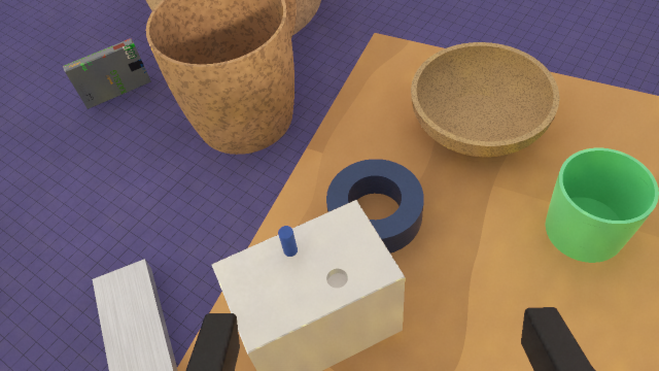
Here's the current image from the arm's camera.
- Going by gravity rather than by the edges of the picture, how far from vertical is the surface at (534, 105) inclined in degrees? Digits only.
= 43
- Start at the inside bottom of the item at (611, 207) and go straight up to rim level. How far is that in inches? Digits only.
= 1.6
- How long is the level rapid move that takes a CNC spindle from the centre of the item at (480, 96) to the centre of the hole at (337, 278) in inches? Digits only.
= 6.8
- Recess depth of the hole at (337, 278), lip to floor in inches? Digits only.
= 0.2
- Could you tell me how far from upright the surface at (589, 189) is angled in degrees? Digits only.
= 4
